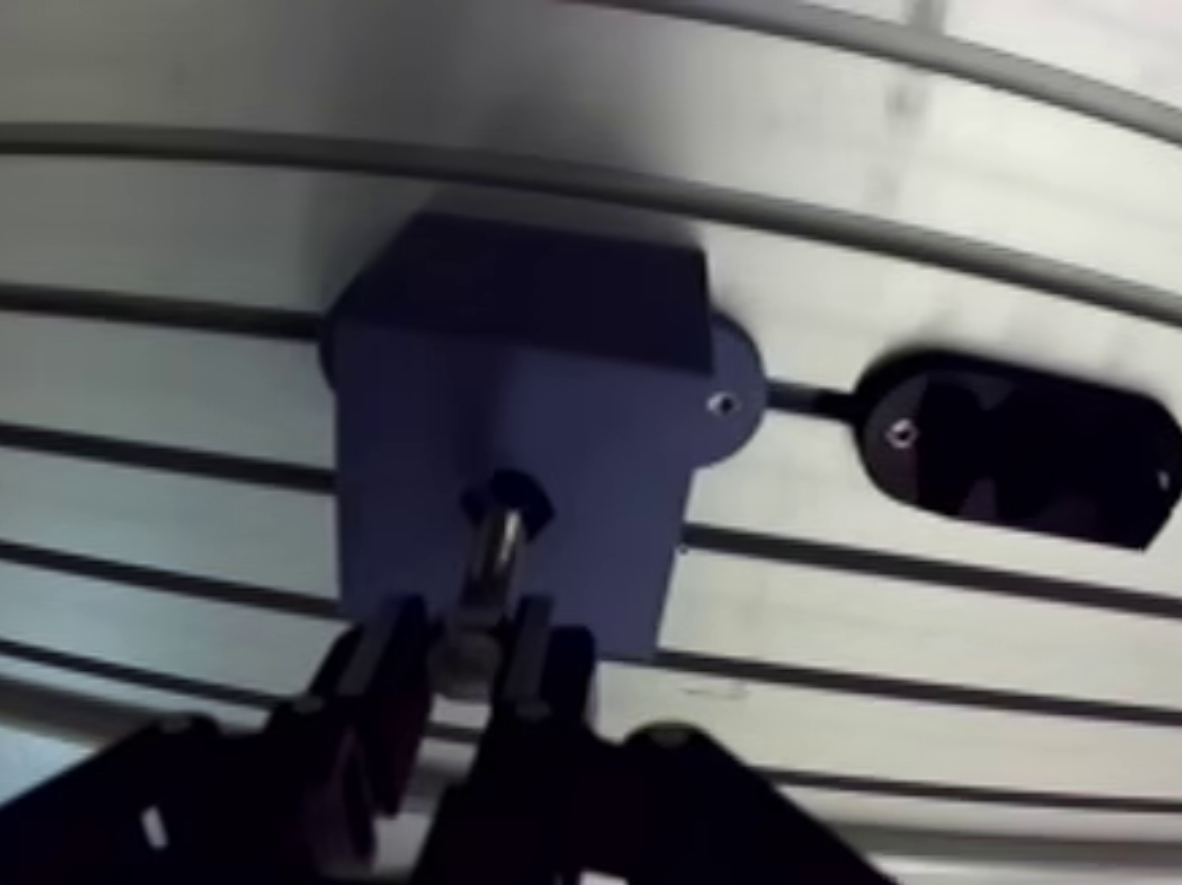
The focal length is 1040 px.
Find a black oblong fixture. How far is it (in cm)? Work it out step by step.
Pixel: (1032, 454)
Edge pixels: (986, 525), (1020, 364)
Span in the image = sqrt((1020 - 986)**2 + (525 - 364)**2) = 165 px
True span ~ 4.5 cm
Distance from the camera = focal length * true span / span in the image = 1040 * 4.5 / 165 = 28.4 cm
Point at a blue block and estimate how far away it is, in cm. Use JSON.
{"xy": [568, 406], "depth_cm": 20.2}
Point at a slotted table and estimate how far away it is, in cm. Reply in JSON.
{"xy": [85, 352], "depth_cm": 27.1}
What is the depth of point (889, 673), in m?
0.335
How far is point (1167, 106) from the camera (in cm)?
22.9
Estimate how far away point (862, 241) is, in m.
0.256
